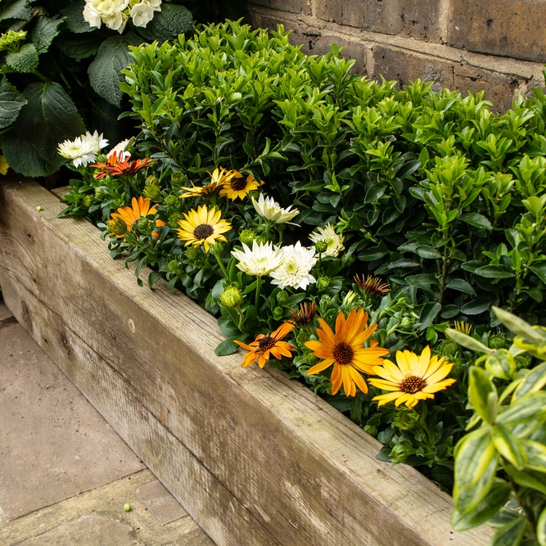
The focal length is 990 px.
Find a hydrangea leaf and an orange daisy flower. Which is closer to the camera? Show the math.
Hydrangea leaf: pixel (48, 119), depth ~ 129.3 cm
Orange daisy flower: pixel (346, 351), depth ~ 79.0 cm
Depths: 79.0 < 129.3
Closer to the camera: orange daisy flower
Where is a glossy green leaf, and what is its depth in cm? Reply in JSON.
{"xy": [474, 470], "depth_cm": 56.7}
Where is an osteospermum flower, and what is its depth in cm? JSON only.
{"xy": [411, 377], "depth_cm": 74.8}
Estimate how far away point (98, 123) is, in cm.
135.7
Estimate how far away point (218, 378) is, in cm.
90.1
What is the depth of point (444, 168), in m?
0.80
